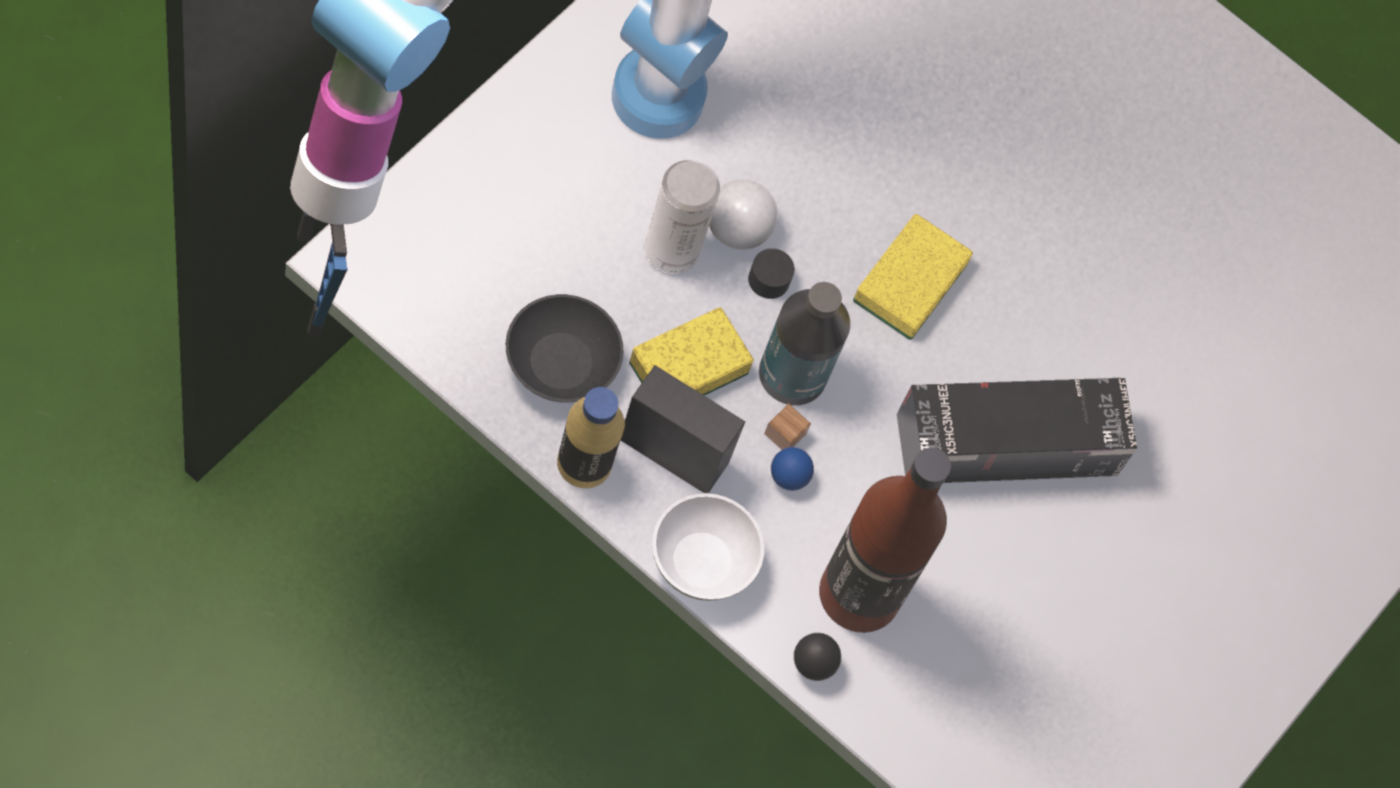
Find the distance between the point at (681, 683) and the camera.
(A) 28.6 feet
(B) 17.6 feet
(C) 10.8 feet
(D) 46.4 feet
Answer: (C)
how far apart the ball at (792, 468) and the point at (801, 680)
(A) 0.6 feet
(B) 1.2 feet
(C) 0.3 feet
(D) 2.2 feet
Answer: (A)
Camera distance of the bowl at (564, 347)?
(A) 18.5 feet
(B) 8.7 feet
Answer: (B)
